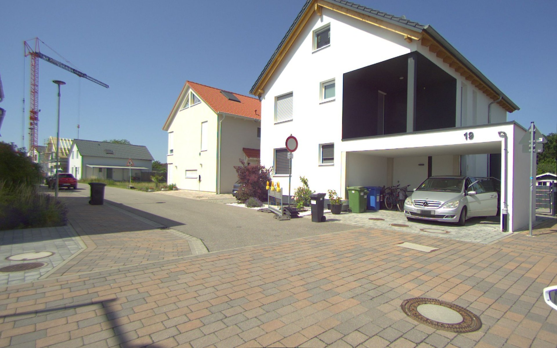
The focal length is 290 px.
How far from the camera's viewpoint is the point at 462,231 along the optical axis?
7519mm

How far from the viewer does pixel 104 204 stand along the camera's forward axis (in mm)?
13125

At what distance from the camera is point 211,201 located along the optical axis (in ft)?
48.3

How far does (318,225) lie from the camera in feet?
27.4

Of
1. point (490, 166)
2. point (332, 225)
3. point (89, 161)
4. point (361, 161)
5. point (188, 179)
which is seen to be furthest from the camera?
point (89, 161)

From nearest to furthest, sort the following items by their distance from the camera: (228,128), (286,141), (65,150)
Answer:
1. (286,141)
2. (228,128)
3. (65,150)

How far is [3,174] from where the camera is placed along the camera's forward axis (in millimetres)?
12148

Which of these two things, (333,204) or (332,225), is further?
(333,204)

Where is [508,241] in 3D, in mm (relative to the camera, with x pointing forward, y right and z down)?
(6427, 5121, 1413)

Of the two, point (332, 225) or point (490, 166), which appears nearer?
point (332, 225)

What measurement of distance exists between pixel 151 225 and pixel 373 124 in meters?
11.1

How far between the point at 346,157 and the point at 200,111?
1432 cm

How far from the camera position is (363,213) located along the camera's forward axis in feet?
35.8

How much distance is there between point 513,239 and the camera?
6.67m

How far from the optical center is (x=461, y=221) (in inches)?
352

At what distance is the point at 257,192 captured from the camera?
51.2 ft

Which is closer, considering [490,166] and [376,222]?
[376,222]

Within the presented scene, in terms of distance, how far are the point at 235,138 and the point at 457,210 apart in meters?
16.5

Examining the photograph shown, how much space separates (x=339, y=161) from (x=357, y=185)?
1.38 meters

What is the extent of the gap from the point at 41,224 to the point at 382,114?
1481 centimetres

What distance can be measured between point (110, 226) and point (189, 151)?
16893mm

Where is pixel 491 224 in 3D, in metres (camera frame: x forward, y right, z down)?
(8.66, 6.39, 1.42)

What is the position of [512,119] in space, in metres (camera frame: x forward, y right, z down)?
(8.18, 6.63, -1.56)
